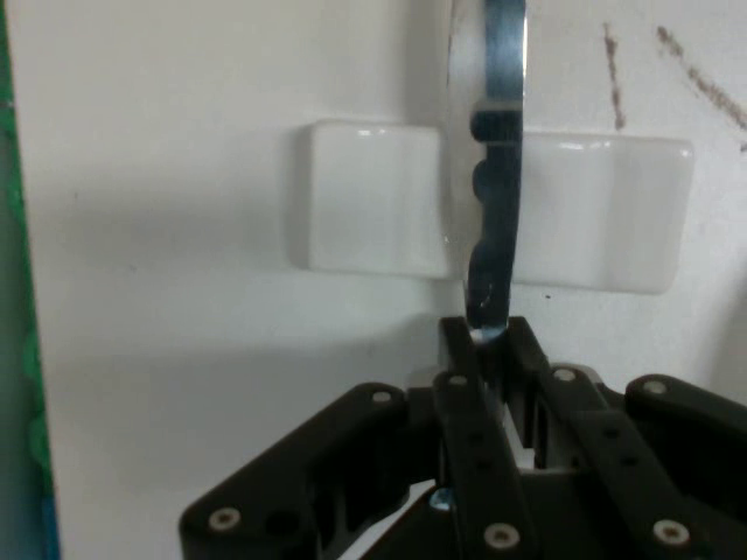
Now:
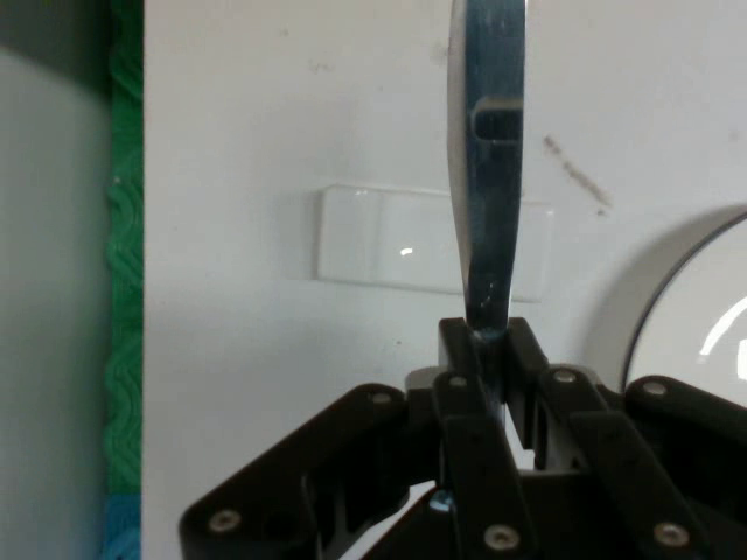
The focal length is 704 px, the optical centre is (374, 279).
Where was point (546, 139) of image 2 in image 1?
[661, 30]
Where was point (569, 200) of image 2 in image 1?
[697, 128]
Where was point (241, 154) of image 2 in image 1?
[171, 71]
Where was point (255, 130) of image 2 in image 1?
[190, 29]
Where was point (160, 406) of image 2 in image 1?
[79, 467]
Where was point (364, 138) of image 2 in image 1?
[371, 38]
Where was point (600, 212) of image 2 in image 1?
[743, 148]
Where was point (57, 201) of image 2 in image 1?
out of view
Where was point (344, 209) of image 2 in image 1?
[348, 159]
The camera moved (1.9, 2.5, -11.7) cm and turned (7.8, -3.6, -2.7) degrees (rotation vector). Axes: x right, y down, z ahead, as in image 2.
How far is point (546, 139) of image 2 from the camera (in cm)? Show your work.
In image 1: (661, 30)
Lens distortion: small
With the camera's turn undone = (661, 30) rotated by (-7.8, 3.6, 2.7) degrees = (711, 143)
Shift in x = 711 - 546 = 165 px
Pixels from centre = 711 - 374 = 337 px
Depth = (focal length × move right - pixels from centre × move ahead) / shift = (704 × 1.9 - 337 × (-11.7)) / 165 = (1337.6 - (-3942.9)) / 165 = 5280.5 / 165 = 32.0 cm
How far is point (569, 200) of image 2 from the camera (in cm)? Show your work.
In image 1: (697, 128)
Lens distortion: small
With the camera's turn undone = (697, 128) rotated by (-7.8, 3.6, 2.7) degrees = (750, 239)
Shift in x = 750 - 569 = 181 px
Pixels from centre = 750 - 374 = 376 px
Depth = (focal length × move right - pixels from centre × move ahead) / shift = (704 × 1.9 - 376 × (-11.7)) / 181 = (1337.6 - (-4399.2)) / 181 = 5736.8 / 181 = 31.7 cm
